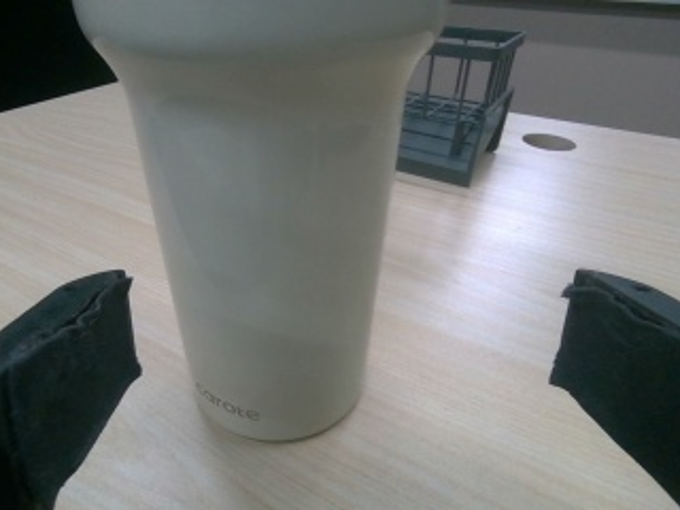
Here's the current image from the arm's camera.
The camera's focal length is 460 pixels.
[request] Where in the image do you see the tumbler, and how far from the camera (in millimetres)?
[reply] (266, 213), 120 mm
